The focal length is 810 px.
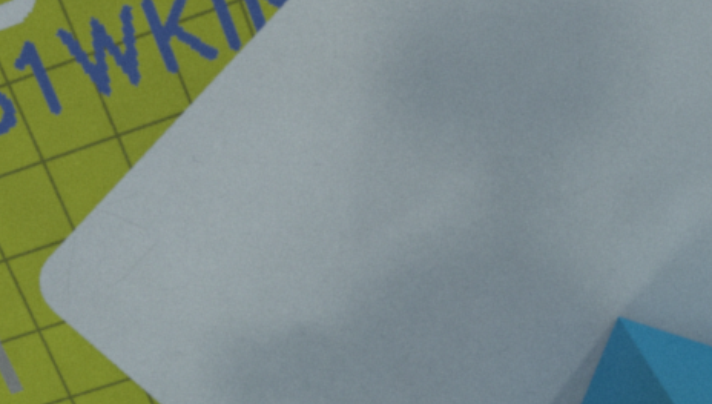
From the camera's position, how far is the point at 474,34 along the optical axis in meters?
0.191

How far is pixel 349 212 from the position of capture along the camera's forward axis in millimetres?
204

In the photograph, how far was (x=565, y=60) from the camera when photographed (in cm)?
19.1

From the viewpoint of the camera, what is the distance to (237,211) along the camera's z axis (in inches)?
8.10

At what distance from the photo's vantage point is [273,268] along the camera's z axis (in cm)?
20.9

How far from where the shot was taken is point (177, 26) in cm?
19.7

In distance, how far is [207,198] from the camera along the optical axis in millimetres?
206

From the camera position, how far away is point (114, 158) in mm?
206

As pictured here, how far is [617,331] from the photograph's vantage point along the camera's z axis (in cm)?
20.1
